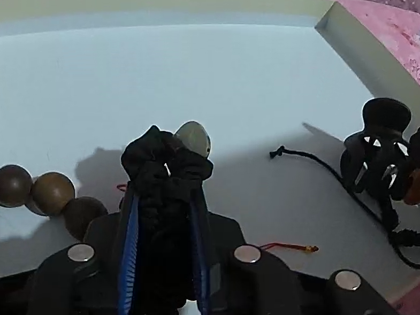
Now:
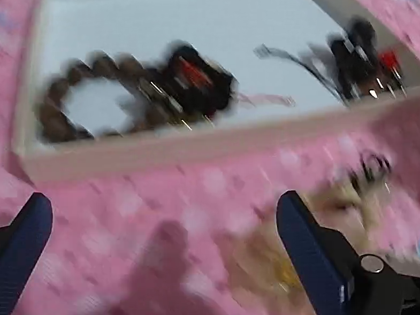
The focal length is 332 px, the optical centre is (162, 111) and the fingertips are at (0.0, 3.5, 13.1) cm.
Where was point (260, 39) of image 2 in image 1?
[266, 121]
